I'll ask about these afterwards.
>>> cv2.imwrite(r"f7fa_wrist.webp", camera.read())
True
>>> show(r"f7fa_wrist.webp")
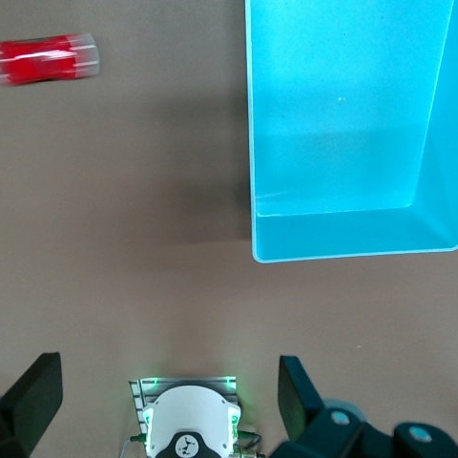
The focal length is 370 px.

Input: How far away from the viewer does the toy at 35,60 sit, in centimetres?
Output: 42.8 centimeters
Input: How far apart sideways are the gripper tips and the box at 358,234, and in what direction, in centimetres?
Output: 21.8 centimeters right
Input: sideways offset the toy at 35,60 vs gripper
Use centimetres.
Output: 17.6 centimeters left
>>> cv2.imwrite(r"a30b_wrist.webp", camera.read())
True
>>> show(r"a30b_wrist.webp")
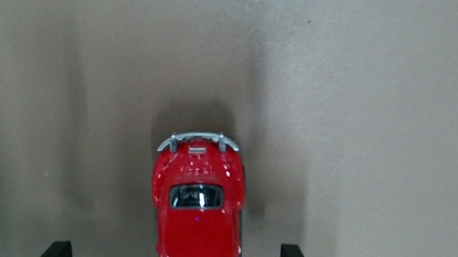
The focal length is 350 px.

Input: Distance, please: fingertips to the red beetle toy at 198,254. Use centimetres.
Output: 1.8 centimeters
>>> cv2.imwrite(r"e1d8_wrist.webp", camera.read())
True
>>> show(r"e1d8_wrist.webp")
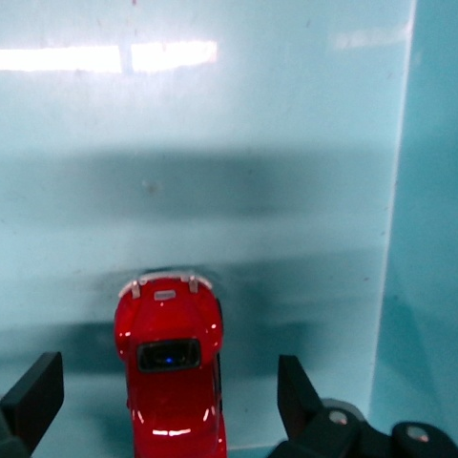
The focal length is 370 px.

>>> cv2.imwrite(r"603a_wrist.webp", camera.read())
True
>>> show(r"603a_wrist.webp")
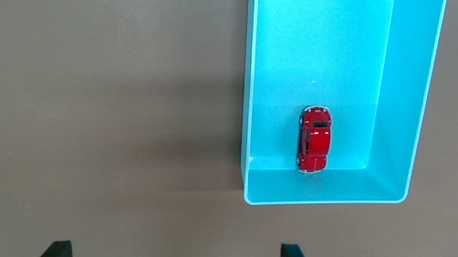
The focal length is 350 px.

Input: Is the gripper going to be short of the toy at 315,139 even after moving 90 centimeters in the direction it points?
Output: No
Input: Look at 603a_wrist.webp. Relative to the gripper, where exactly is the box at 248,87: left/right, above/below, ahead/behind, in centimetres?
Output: 7.6 centimeters right, 7.3 centimeters up, 33.2 centimeters forward
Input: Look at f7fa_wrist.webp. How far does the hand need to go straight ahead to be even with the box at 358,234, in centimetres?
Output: 30.7 centimeters
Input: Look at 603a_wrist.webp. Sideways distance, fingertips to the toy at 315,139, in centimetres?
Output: 18.9 centimeters right
